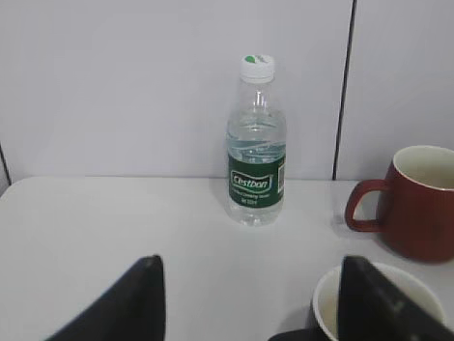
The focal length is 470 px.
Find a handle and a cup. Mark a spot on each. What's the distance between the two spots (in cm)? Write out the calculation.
Handle: at (367, 185), depth: about 44.8 cm
Cup: at (431, 187), depth: about 41.2 cm
Gap across the image: about 4.5 cm
Depth gap = 44.8 - 41.2 = 3.6 cm
Distance = sqrt(gap across the image^2 + depth gap^2) = sqrt(4.5^2 + 3.6^2) = 5.8 cm
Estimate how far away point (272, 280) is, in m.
0.432
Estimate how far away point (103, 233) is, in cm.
49.3
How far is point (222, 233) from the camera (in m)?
0.493
